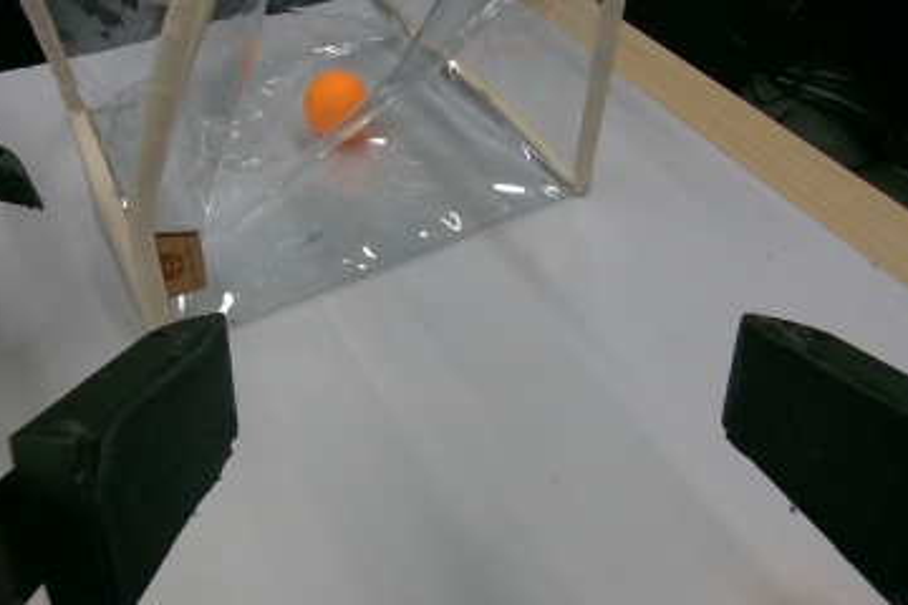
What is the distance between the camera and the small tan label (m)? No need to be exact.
0.23m

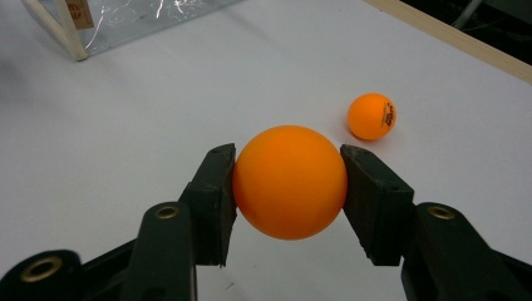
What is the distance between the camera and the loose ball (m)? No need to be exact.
0.22m

